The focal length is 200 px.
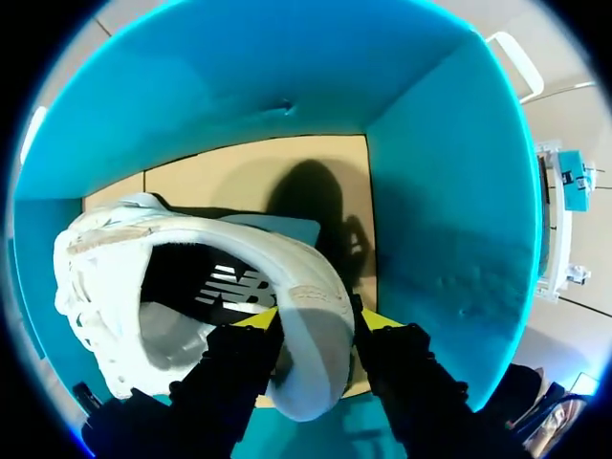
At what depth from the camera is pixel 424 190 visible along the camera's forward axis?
0.10 m

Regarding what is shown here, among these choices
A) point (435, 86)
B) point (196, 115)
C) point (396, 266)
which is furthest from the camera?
point (396, 266)

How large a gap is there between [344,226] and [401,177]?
6.4cm

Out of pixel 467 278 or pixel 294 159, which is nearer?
pixel 467 278

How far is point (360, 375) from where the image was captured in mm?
184

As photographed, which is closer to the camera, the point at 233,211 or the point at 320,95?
the point at 320,95

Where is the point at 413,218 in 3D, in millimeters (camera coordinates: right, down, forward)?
(56, -10, 111)

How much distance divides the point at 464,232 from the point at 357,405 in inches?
8.83

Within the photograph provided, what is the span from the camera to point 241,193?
0.15 m

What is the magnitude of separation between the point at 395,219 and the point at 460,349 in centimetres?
9.5

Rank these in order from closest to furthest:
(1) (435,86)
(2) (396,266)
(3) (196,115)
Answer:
1. (1) (435,86)
2. (3) (196,115)
3. (2) (396,266)

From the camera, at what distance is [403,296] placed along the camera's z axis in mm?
132

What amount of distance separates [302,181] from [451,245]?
11.7cm

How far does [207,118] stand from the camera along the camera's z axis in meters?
0.09

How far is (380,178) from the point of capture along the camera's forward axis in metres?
0.15

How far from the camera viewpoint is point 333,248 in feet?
0.54

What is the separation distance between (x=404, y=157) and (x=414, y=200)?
0.03 m

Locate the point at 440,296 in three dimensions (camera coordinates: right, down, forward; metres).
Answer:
(0.064, 0.033, 0.090)

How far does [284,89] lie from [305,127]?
0.180 feet

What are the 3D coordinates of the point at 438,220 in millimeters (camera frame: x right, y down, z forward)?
(60, -7, 88)

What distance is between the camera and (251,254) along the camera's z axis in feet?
0.26

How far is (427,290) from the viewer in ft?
0.33

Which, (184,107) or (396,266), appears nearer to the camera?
(184,107)
